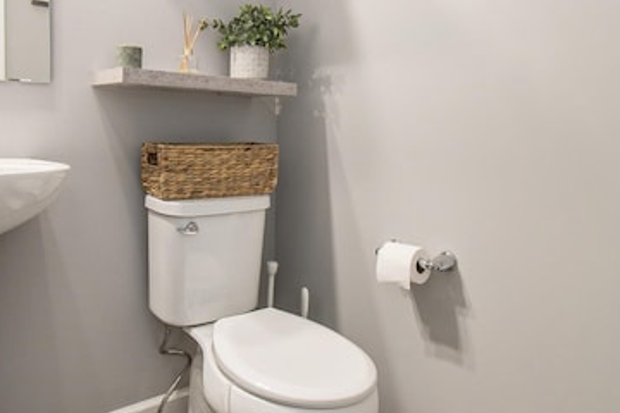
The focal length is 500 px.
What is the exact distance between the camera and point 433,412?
1528 mm

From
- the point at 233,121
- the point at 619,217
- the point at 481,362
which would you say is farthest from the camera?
the point at 233,121

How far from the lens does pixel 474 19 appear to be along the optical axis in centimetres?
131

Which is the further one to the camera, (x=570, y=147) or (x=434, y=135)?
(x=434, y=135)

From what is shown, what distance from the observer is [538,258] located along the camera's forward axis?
4.23ft

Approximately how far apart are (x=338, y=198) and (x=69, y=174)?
861 mm

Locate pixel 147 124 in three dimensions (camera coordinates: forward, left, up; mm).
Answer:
(1504, 521, 262)

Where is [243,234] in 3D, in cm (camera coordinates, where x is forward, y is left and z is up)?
(154, 21, -8)

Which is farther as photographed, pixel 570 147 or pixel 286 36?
pixel 286 36

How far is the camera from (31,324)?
4.41 feet

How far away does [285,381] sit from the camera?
3.59 feet

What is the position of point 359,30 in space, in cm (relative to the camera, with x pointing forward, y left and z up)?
(157, -15, 56)

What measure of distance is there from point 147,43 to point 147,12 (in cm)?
10

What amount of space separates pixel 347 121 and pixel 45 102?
0.93 meters

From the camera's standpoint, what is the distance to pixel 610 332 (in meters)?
1.21

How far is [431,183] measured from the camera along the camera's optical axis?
4.77 ft

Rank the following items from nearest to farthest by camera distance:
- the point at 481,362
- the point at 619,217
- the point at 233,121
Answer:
the point at 619,217 < the point at 481,362 < the point at 233,121

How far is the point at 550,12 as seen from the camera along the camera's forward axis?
1.19 m

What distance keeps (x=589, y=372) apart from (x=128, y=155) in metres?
1.28

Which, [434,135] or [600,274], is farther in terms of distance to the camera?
[434,135]

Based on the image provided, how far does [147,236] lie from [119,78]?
528 millimetres

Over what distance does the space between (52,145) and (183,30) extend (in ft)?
1.88

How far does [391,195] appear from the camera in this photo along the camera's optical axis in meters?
1.55
